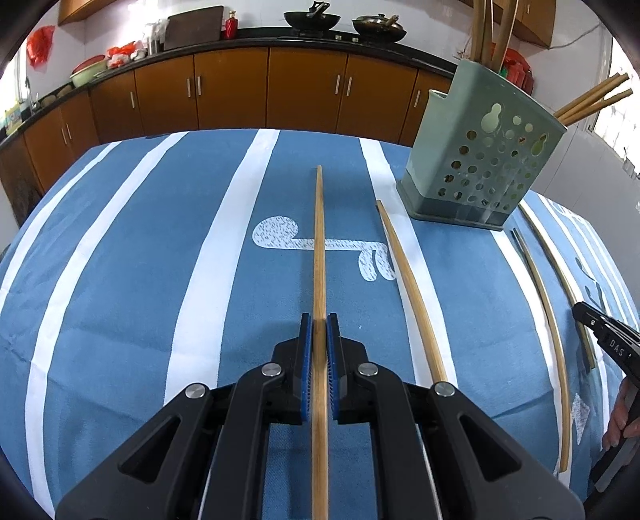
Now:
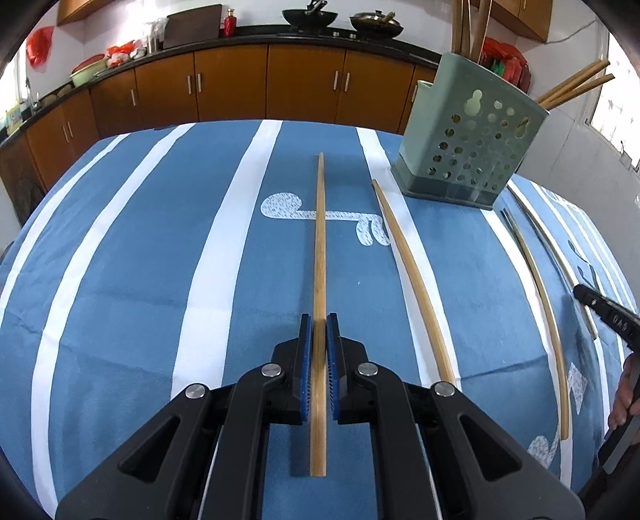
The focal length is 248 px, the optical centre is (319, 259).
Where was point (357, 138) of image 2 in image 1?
[360, 150]
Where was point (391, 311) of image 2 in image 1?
[396, 357]
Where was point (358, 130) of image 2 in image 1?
[361, 141]
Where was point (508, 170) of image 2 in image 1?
[521, 189]
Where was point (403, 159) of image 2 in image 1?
[411, 177]
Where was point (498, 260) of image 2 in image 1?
[508, 288]
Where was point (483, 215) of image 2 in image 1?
[493, 236]
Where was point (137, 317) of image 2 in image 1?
[121, 357]
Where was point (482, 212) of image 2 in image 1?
[492, 234]
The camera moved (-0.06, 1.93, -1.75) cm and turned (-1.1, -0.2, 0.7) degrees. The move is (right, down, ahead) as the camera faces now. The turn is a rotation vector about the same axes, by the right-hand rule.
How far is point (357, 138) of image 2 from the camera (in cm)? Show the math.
Same point in image 1: (360, 150)
Lens distortion: too large to triangulate
Depth: about 28.9 cm
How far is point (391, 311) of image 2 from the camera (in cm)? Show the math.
Same point in image 1: (396, 357)
Lens distortion: too large to triangulate
Depth: about 14.1 cm
